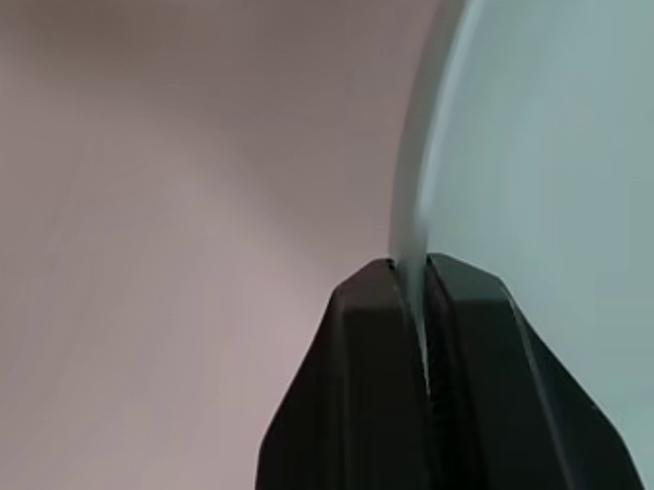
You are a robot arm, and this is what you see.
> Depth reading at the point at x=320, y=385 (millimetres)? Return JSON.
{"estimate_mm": 75}
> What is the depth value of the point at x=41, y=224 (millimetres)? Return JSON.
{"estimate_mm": 245}
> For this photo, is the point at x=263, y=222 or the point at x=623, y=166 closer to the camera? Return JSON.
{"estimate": "point at x=623, y=166"}
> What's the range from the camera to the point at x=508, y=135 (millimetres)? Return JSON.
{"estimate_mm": 122}
